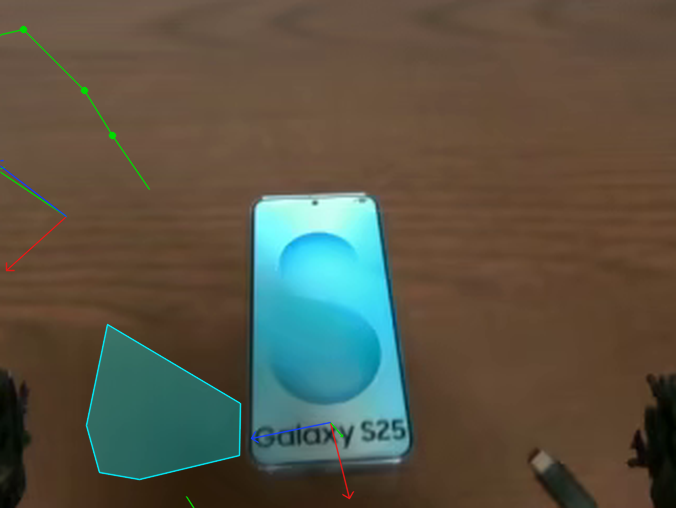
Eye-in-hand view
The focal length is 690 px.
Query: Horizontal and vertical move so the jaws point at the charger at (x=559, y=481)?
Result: 95 mm to the right; 166 mm down
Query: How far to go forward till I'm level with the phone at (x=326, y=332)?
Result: 182 mm
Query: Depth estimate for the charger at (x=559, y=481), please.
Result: 280 mm
